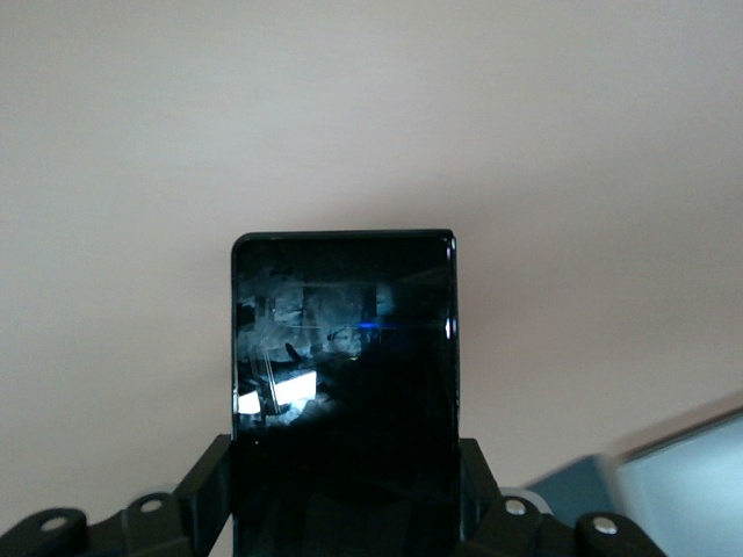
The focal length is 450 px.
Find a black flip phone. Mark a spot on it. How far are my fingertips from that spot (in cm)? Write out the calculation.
Where the fingertips would meet: pixel (346, 453), depth: about 16.4 cm
Black flip phone: pixel (346, 347), depth: about 13.8 cm
Ahead = object depth - fingertip depth = 13.8 - 16.4 = -2.6 cm
Right of the fingertips: about 0.2 cm
Down from the fingertips: about -4.3 cm
Straight-line distance = sqrt(ahead^2 + right^2 + down^2) = sqrt((-2.6)^2 + 0.2^2 + (-4.3)^2) = 5.0 cm
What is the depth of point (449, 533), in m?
0.134
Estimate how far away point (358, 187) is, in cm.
30.5
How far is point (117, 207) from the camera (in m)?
0.294
